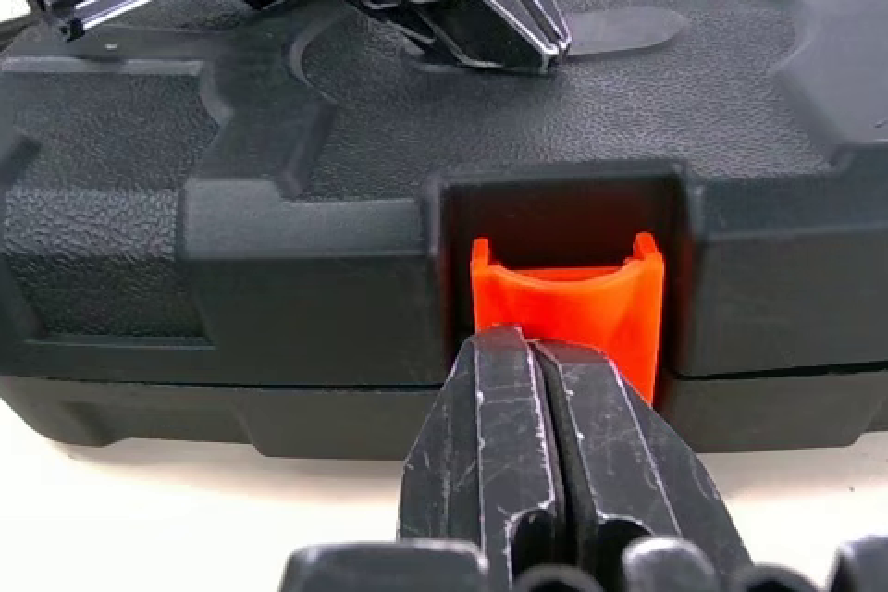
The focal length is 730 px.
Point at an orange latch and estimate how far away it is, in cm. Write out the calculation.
Location: (598, 308)
Edges: (474, 317), (661, 317)
Apparent size = 661 − 474 = 187 px
Actual size ≈ 2.8 cm
Distance = focal length × actual size ÷ apparent size = 730 × 2.8 ÷ 187 = 10.9 cm
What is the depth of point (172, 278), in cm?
11.2
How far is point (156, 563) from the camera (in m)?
0.133
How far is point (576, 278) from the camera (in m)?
0.113
